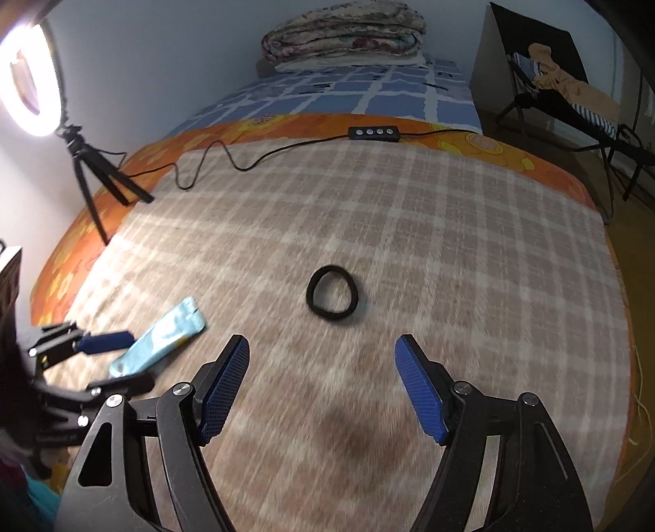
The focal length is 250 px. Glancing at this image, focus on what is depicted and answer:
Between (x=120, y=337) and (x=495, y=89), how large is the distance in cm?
179.8

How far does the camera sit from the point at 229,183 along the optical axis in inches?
11.15

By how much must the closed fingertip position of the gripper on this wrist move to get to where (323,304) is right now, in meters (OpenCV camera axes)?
(-0.001, -0.014, 0.042)

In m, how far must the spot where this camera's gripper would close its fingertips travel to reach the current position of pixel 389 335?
0.047

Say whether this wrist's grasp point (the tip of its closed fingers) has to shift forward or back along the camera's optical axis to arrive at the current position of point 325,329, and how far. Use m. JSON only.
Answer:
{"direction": "forward", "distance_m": 0.031}

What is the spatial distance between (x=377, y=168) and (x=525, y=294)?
0.621 feet

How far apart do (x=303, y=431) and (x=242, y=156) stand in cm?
33.5

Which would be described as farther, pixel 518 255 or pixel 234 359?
pixel 518 255

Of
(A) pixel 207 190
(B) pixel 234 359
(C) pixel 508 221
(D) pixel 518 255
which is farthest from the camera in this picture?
(A) pixel 207 190

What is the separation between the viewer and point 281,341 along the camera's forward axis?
0.525 feet

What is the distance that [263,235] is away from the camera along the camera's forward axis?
219 millimetres

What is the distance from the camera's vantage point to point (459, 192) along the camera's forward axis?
0.212 metres

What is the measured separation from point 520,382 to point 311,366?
0.462 feet

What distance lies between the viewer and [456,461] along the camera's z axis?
42mm

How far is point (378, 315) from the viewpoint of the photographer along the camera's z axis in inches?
6.31

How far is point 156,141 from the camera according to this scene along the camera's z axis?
1.994ft

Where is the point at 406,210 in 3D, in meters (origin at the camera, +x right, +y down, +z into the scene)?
(0.074, -0.054, 0.208)

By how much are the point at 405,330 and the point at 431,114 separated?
441 millimetres

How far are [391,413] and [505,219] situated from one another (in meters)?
0.197

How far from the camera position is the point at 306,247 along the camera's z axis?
20.2cm

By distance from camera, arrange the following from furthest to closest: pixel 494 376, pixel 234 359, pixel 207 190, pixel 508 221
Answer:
1. pixel 207 190
2. pixel 508 221
3. pixel 494 376
4. pixel 234 359

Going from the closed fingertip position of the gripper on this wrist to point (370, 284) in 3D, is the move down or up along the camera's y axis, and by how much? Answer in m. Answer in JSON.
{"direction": "up", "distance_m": 0.028}

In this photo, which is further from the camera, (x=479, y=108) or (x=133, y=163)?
(x=479, y=108)

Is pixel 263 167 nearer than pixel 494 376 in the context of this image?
No

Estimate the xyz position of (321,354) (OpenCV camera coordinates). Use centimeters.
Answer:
(0.0, 5.2, 15.1)

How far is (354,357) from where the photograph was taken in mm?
147

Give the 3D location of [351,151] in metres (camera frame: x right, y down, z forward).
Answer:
(0.034, -0.143, 0.273)
